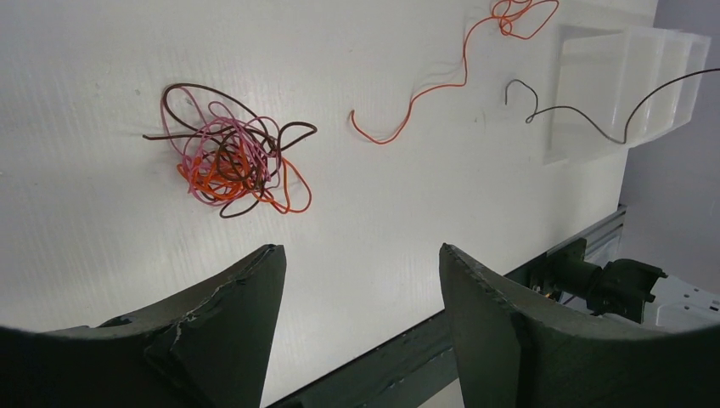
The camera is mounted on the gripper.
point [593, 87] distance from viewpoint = 466 mm
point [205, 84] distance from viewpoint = 237 mm
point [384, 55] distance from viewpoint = 317 mm
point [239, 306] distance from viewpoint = 97 mm
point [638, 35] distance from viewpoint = 442 mm
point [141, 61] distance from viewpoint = 214 mm
